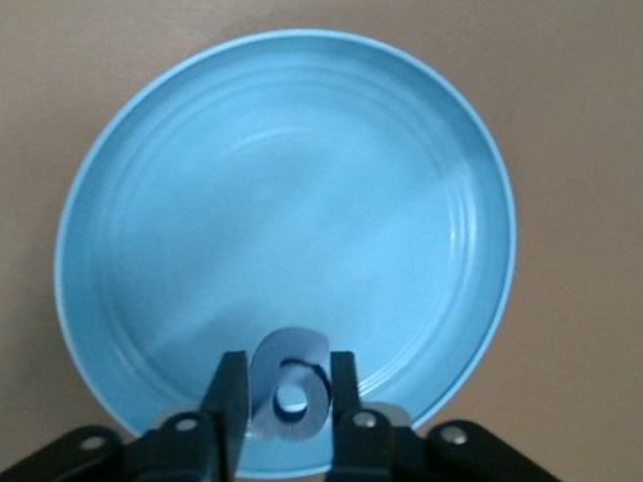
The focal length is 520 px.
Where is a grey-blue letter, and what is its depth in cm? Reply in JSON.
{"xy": [290, 385], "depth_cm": 14.4}
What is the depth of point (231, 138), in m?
0.22
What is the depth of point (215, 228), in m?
0.23
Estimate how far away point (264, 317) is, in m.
0.24
